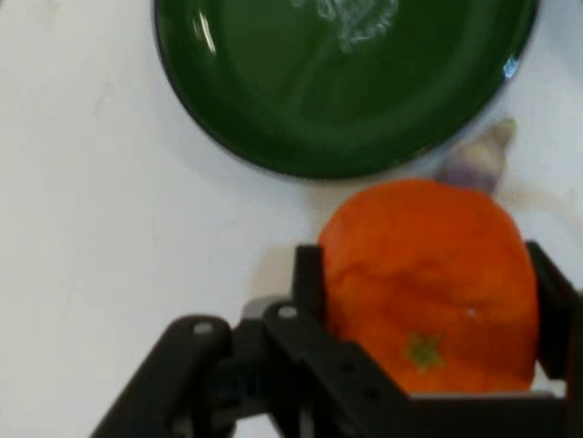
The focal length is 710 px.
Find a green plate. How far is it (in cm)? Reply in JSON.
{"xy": [328, 52], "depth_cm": 43.2}
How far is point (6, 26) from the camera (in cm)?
51.0
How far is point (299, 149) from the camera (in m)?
0.425
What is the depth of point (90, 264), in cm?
48.4
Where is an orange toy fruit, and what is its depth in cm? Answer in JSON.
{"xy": [431, 283], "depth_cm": 15.0}
